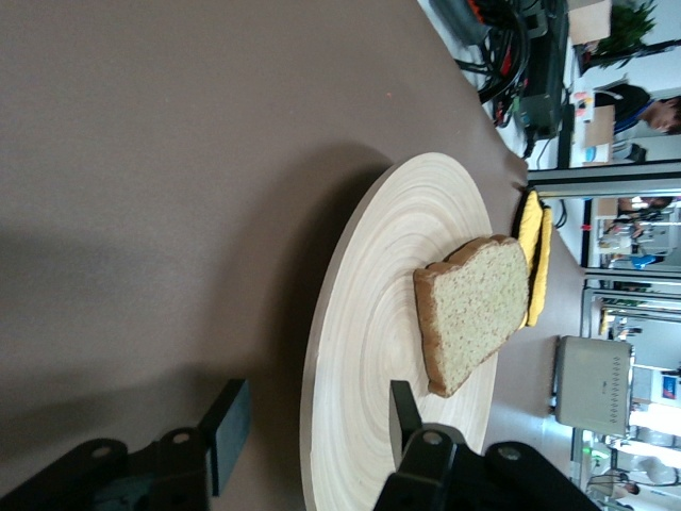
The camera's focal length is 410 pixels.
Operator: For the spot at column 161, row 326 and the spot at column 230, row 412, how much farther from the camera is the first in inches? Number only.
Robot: 1.4
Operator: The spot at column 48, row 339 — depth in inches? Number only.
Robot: 5.4
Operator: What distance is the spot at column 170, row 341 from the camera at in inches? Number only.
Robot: 6.8
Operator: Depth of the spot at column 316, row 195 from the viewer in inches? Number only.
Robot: 9.8
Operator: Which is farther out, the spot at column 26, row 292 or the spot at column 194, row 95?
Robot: spot at column 194, row 95
